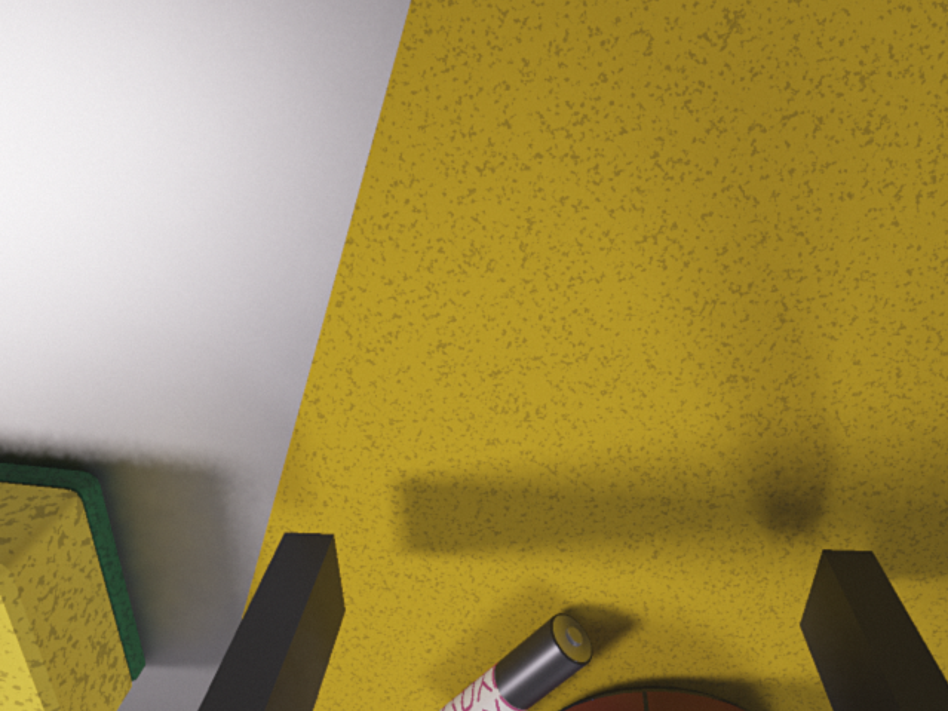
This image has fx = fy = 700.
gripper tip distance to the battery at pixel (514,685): 42 mm
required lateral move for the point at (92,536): left
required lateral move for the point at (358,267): left
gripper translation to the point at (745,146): right 28 mm / up 90 mm / forward 16 mm
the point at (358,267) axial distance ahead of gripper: 18 mm
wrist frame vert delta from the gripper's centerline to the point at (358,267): up 66 mm
